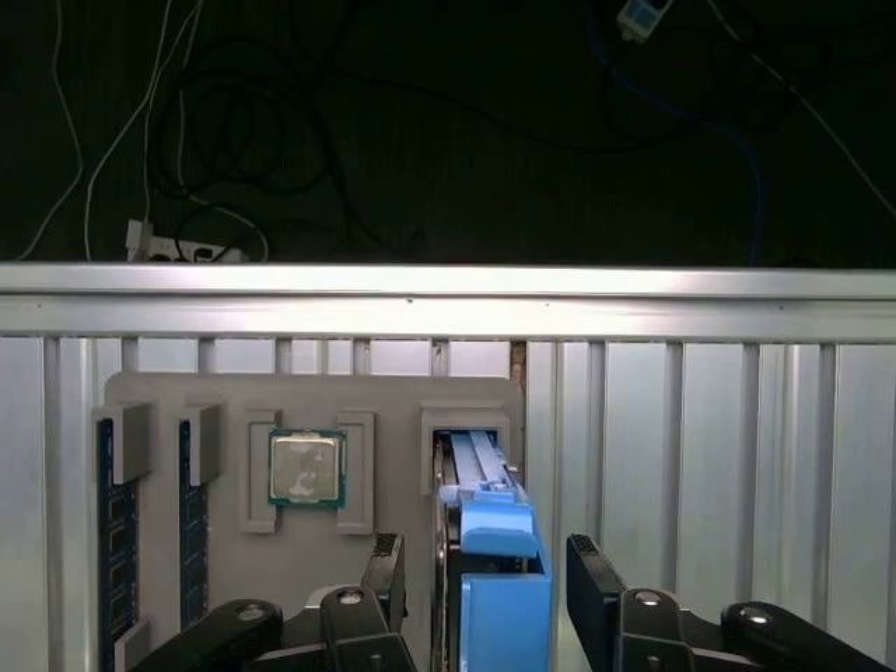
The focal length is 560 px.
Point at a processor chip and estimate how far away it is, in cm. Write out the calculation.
Position in the image: (305, 455)
Opposite edges: (306, 504), (308, 430)
Apparent size = √((308 − 306)² + (504 − 430)²) = 74 px
True size ≈ 3.6 cm
Depth = focal length × true size ÷ apparent size = 560 × 3.6 ÷ 74 = 27.2 cm
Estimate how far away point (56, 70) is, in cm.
111.6
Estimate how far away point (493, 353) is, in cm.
28.3
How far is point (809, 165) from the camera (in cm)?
111.6
